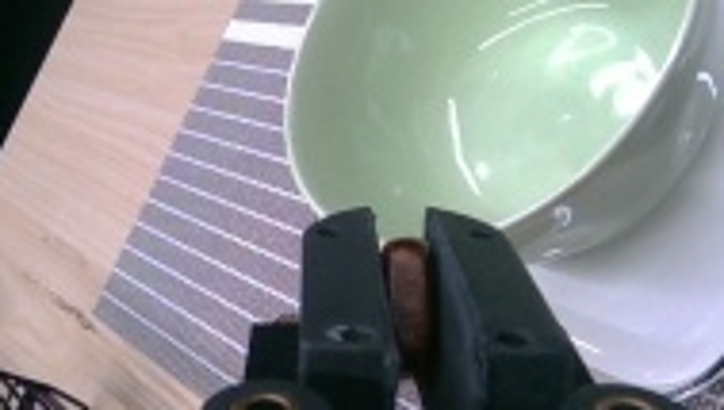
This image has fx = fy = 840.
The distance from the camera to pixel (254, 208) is 35.3 cm.
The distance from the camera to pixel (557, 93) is 26.1 cm.
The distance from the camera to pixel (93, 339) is 39.8 cm.
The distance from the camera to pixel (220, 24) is 42.7 cm.
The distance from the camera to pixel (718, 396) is 21.0 cm.
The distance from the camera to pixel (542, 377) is 7.3 cm.
